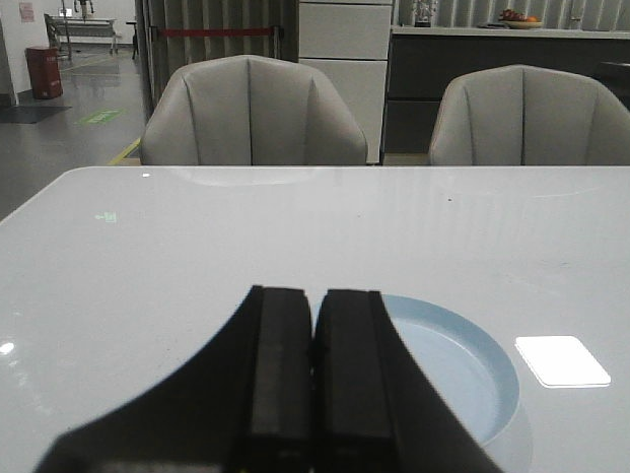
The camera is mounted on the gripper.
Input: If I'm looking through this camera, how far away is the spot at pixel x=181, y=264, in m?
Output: ~0.559 meters
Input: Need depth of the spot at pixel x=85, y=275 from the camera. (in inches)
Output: ~21.0 inches
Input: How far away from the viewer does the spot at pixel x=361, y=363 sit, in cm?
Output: ~8.8 centimeters
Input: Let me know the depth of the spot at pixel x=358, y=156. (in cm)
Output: ~109.8 centimeters
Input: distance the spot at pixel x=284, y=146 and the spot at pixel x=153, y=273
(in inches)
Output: ~27.3 inches
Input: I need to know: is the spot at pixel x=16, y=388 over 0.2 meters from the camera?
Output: yep
